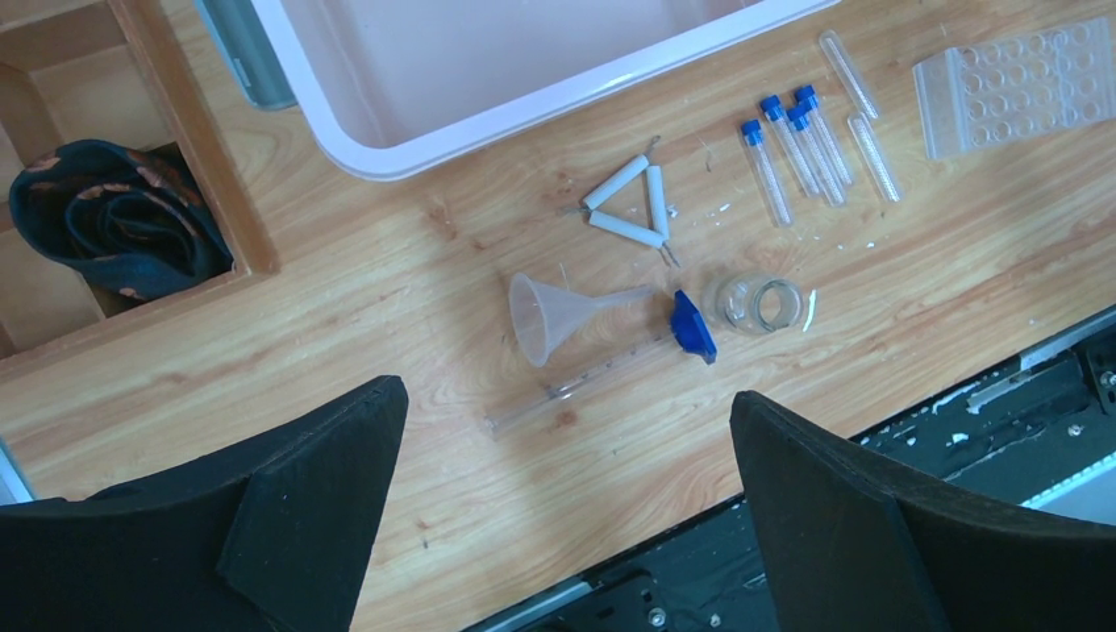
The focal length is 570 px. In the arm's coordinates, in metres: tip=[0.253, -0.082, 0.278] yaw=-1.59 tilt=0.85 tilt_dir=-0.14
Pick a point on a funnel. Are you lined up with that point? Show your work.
Funnel: at (552, 310)
Where the gripper would land if lowered straight down: (521, 334)
Offset right in the image ≈ 0.020 m
Offset up in the image ≈ 0.018 m
Image right, in the arm's axes = (cos(yaw), sin(yaw)) = (cos(-1.59), sin(-1.59)) = (-0.019, -1.000)
Image up, in the arm's axes = (-sin(yaw), cos(yaw)) = (1.000, -0.019)
Move = offset right · image right + offset up · image up = 0.020 · (-0.019, -1.000) + 0.018 · (1.000, -0.019) = (0.018, -0.020) m
Goal = tip + move = (0.253, -0.082) + (0.018, -0.020) = (0.271, -0.102) m
Length of the move = √(0.018² + (-0.020)²) = 0.027 m
Lined up (within 0.02 m)? 0.027 ≥ 0.02, so no
